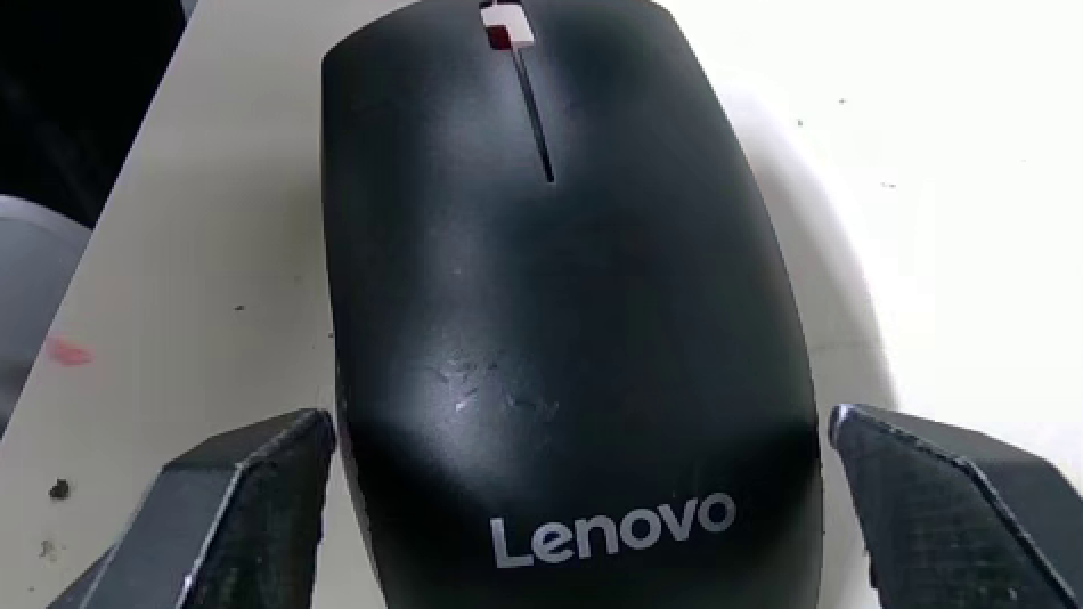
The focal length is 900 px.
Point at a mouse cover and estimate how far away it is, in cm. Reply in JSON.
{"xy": [568, 354], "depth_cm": 10.2}
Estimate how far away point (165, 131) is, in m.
0.18
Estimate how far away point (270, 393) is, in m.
0.14
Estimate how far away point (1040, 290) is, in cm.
14.4
